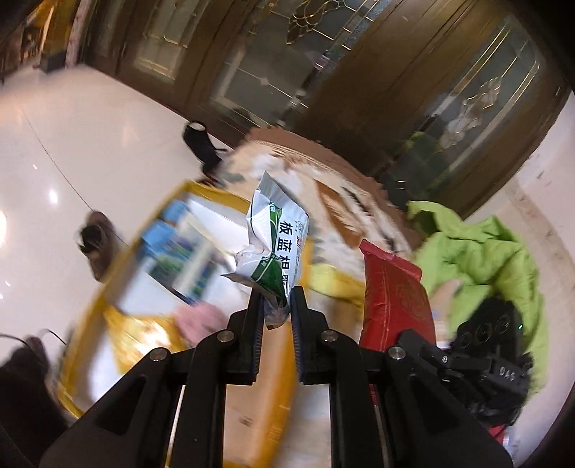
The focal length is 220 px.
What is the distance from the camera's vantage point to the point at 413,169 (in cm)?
88.7

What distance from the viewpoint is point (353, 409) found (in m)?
0.043

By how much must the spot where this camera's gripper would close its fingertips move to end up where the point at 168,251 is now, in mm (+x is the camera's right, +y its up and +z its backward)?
(-103, 21, -61)

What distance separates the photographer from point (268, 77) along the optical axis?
85.8cm

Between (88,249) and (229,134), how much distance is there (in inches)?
36.99

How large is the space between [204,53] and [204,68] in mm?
97

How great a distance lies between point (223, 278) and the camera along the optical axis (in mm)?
244

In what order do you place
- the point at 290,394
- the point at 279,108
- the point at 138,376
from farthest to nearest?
1. the point at 279,108
2. the point at 290,394
3. the point at 138,376

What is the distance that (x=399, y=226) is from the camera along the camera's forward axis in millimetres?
564

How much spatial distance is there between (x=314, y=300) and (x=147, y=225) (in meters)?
0.230

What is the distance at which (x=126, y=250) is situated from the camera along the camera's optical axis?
0.173 metres

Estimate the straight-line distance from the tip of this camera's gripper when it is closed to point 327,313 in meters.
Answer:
0.191

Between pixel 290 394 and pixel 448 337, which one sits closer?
pixel 290 394

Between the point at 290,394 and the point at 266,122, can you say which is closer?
the point at 290,394

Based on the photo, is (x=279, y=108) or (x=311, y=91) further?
(x=279, y=108)

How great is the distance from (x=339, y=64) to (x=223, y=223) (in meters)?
0.898

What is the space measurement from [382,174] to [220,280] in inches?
38.98

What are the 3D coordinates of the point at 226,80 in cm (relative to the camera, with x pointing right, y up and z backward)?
(-26.1, 79.8, -91.5)

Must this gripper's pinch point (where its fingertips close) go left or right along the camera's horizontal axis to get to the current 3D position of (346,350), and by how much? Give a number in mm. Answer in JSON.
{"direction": "right", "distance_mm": 25}

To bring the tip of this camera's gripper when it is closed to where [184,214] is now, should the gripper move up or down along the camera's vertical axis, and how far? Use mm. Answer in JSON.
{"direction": "up", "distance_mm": 58}

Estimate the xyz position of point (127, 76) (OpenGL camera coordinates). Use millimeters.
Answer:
(-1055, 1124, -985)

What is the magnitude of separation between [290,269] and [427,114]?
3.381 feet

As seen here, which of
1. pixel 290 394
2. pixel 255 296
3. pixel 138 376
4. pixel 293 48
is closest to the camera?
pixel 138 376

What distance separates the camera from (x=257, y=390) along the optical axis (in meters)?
0.185

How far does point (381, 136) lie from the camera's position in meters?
0.851

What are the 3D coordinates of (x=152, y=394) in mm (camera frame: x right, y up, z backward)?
(-38, -48, -46)

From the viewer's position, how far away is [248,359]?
6.9 centimetres
